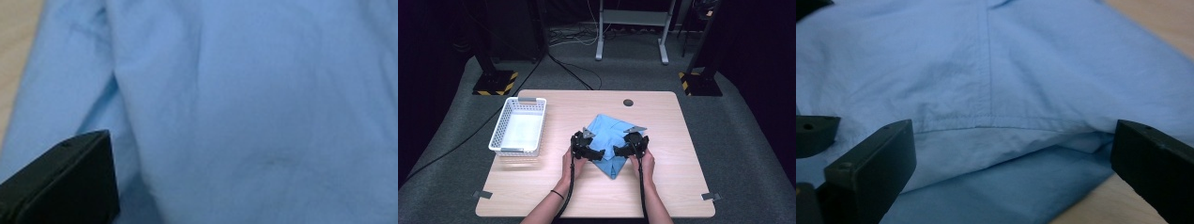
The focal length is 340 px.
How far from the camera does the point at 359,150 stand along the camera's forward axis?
0.09 m

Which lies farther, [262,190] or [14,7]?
[14,7]

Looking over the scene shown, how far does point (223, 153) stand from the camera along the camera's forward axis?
0.09 meters

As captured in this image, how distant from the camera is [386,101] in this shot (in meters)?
0.09

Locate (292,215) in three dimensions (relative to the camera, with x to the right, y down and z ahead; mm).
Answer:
(24, 26, 83)

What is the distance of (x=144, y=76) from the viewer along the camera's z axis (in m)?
0.10

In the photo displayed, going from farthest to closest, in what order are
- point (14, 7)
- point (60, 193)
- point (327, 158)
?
point (14, 7) > point (327, 158) > point (60, 193)

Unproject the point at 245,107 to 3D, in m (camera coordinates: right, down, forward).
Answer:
(0.013, -0.001, 0.094)

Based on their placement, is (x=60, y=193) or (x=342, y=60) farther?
(x=342, y=60)

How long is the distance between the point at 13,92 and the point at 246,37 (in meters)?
0.10

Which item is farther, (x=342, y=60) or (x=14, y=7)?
(x=14, y=7)

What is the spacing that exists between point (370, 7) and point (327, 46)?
0.082ft

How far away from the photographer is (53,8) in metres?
0.12

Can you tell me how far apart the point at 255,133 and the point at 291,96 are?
16 millimetres

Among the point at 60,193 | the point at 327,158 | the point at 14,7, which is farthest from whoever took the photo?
the point at 14,7

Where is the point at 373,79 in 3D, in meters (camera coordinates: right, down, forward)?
(0.052, -0.010, 0.097)

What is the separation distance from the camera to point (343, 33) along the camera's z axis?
0.10 meters

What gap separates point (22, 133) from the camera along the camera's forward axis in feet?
0.35

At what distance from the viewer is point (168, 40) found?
10.5 cm

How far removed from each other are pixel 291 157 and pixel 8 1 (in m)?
0.15

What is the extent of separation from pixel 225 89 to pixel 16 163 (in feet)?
0.20

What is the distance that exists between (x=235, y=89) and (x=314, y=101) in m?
0.02

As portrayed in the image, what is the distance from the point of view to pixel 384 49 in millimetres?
101
